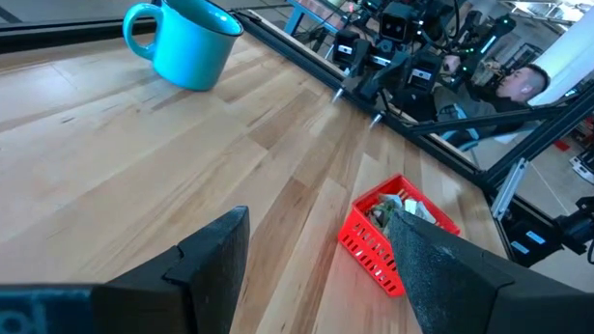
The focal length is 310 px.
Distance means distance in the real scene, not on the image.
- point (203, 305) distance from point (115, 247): 209 millimeters
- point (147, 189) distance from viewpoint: 291 millimeters
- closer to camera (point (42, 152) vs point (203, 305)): point (203, 305)
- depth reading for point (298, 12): 1693 millimeters
